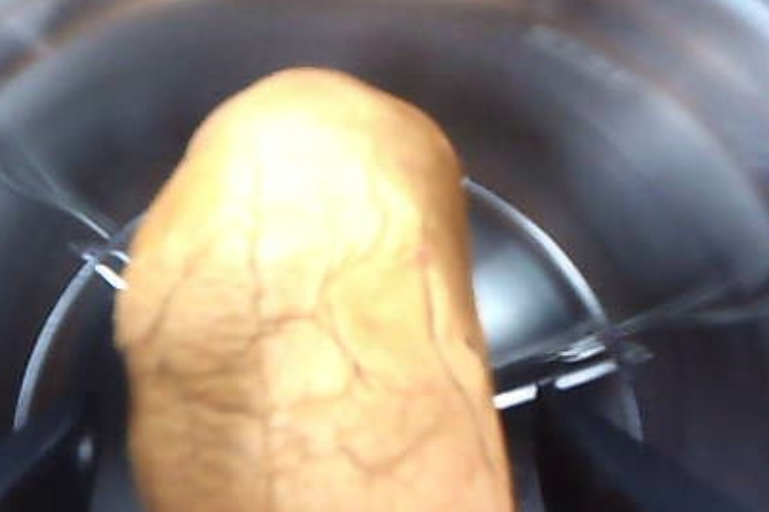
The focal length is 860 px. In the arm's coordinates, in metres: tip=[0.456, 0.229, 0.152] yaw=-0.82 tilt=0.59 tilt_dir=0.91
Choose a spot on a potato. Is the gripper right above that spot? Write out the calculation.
Potato: at (319, 455)
Where the gripper would land: (321, 416)
Offset right in the image ≈ 0.002 m
Offset up in the image ≈ -0.005 m
Image right, in the arm's axes = (cos(yaw), sin(yaw)) = (cos(-0.82), sin(-0.82)) = (0.682, -0.731)
Image up, in the arm's axes = (-sin(yaw), cos(yaw)) = (0.731, 0.682)
Move = offset right · image right + offset up · image up = 0.002 · (0.682, -0.731) + (-0.005) · (0.731, 0.682) = (-0.002, -0.005) m
New position = tip + move = (0.456, 0.229) + (-0.002, -0.005) = (0.454, 0.224) m
Distance to move = √((-0.002)² + (-0.005)²) = 0.005 m
Lined up (within 0.02 m)? 0.005 < 0.02, so yes
